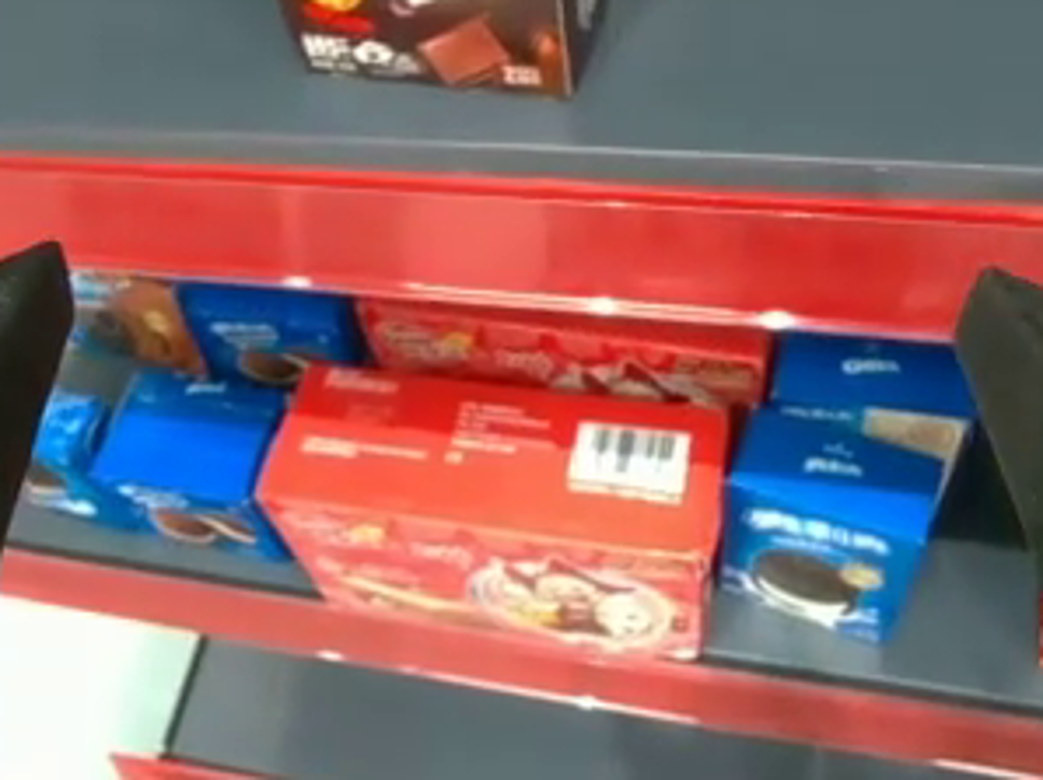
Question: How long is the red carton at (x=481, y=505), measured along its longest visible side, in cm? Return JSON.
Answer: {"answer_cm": 23.9}

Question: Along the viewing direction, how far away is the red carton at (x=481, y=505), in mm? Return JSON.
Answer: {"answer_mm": 587}

